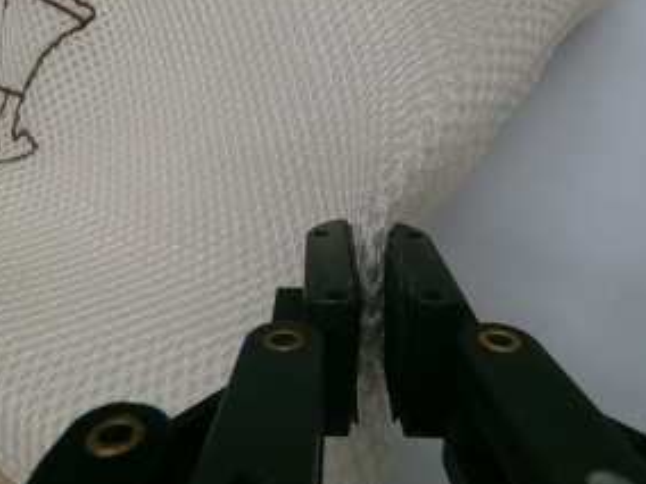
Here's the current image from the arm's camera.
est. distance the spot at (x=194, y=316) to the spot at (x=419, y=298) (m) = 0.07
Euclidean distance the spot at (x=444, y=148) to the spot at (x=3, y=85) (m) = 0.18
the spot at (x=444, y=148) range from camera (m) = 0.11
depth diff the spot at (x=315, y=89) - the spot at (x=330, y=239) (m) = 0.05
distance from camera to the spot at (x=194, y=316) (m) = 0.13
the spot at (x=3, y=85) depth (from camera) (m) = 0.19
the spot at (x=117, y=344) camera depth (m) = 0.13
depth to the spot at (x=419, y=298) (m) = 0.07
